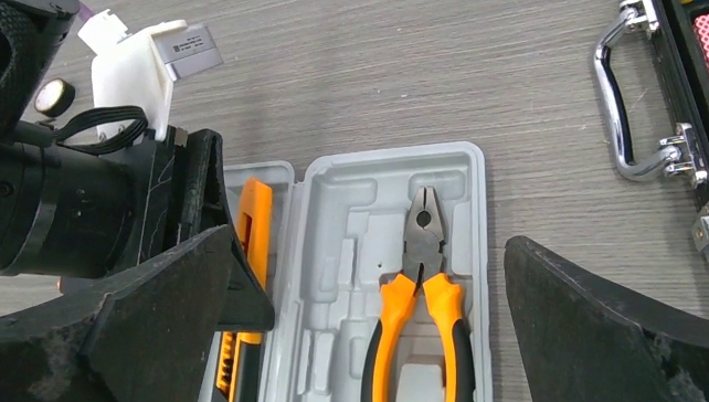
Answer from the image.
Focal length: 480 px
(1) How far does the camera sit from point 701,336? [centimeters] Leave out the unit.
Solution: 7.0
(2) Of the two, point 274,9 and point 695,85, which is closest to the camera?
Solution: point 695,85
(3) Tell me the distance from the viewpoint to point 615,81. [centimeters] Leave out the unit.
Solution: 28.8
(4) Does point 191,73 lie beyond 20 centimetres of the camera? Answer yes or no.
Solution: yes
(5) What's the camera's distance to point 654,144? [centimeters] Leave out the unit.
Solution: 27.0
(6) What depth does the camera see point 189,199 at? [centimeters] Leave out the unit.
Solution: 23.9
